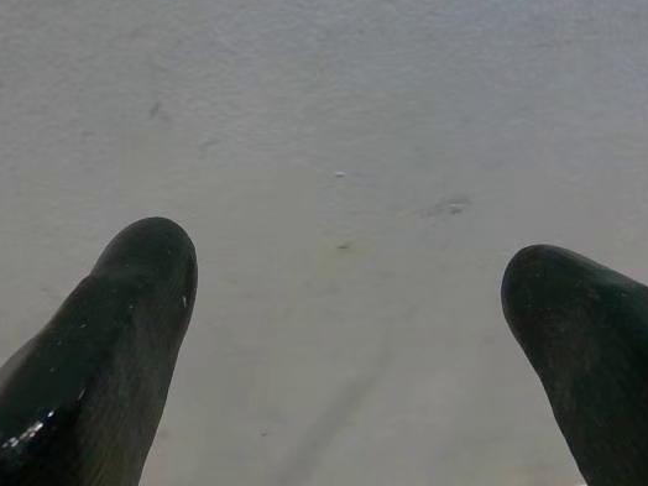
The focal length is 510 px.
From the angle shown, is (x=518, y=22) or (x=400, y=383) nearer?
(x=518, y=22)

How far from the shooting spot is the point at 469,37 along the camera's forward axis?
244mm

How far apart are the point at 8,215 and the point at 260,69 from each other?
0.507 feet

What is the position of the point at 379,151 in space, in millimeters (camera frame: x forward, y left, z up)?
(278, -31, 51)

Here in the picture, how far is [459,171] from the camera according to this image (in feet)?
0.979

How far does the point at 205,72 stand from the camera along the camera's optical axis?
0.231m

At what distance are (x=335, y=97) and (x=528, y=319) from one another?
0.183 metres

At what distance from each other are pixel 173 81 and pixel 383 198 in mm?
137

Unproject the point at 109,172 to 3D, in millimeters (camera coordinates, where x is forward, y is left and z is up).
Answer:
(256, 110, 36)

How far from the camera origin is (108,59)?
0.718 feet

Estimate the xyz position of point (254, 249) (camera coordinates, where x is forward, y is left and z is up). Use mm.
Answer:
(309, 43, -4)

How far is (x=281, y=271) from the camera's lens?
32.6 cm

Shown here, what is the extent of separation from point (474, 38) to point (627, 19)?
83 mm

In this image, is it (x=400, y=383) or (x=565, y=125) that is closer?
(x=565, y=125)

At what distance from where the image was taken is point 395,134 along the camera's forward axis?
27.2 centimetres

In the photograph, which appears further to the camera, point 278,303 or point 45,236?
point 278,303

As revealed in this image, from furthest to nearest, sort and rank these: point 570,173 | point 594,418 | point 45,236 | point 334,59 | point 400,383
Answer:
1. point 400,383
2. point 570,173
3. point 45,236
4. point 334,59
5. point 594,418

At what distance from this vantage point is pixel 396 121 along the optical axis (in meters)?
0.268

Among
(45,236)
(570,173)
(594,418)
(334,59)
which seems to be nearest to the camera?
(594,418)

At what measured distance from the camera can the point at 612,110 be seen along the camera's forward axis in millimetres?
289

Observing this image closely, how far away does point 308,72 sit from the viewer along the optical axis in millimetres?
240

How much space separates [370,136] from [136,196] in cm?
12.9
